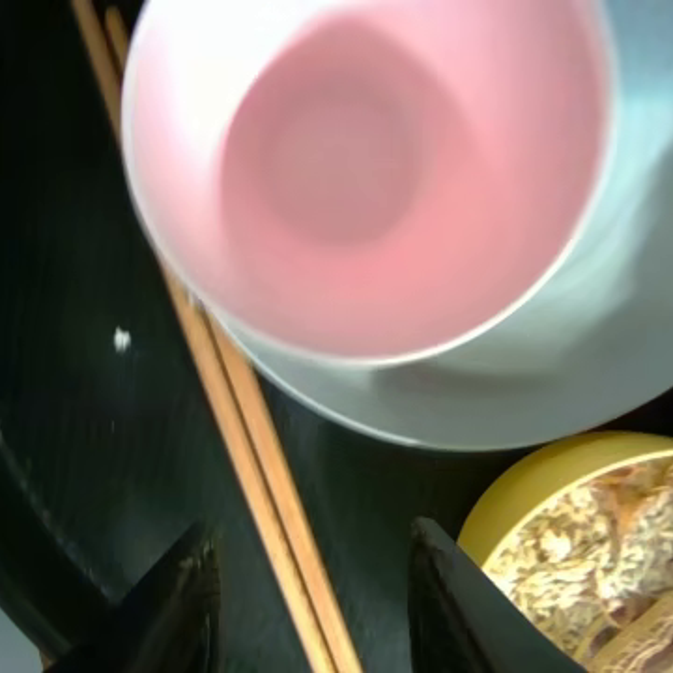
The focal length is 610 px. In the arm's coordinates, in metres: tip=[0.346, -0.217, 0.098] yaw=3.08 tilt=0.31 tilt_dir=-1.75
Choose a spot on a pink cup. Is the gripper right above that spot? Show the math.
Pink cup: at (365, 137)
Where the gripper would land: (305, 415)
Offset right in the picture: about 0.017 m
Offset up in the picture: about 0.079 m
Picture right, in the arm's axes = (cos(yaw), sin(yaw)) = (cos(3.08), sin(3.08)) = (-0.998, 0.062)
Picture up, in the arm's axes = (-sin(yaw), cos(yaw)) = (-0.062, -0.998)
Move = offset right * picture right + offset up * picture up = 0.017 * (-0.998, 0.062) + 0.079 * (-0.062, -0.998) = (-0.022, -0.078) m
Target = tip + move = (0.346, -0.217) + (-0.022, -0.078) = (0.324, -0.295) m
Distance to move = sqrt((-0.022)^2 + (-0.078)^2) = 0.081 m
Lined up (within 0.02 m)? 0.081 >= 0.02, so no
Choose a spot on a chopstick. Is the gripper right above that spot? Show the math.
Chopstick: at (229, 376)
Where the gripper would land: (305, 415)
Offset right in the picture: about -0.024 m
Offset up in the picture: about 0.008 m
Picture right, in the arm's axes = (cos(yaw), sin(yaw)) = (cos(3.08), sin(3.08)) = (-0.998, 0.062)
Picture up, in the arm's axes = (-sin(yaw), cos(yaw)) = (-0.062, -0.998)
Move = offset right * picture right + offset up * picture up = -0.024 * (-0.998, 0.062) + 0.008 * (-0.062, -0.998) = (0.023, -0.009) m
Target = tip + move = (0.346, -0.217) + (0.023, -0.009) = (0.369, -0.226) m
Distance to move = sqrt(0.023^2 + (-0.009)^2) = 0.025 m
Lined up (within 0.02 m)? 0.025 >= 0.02, so no
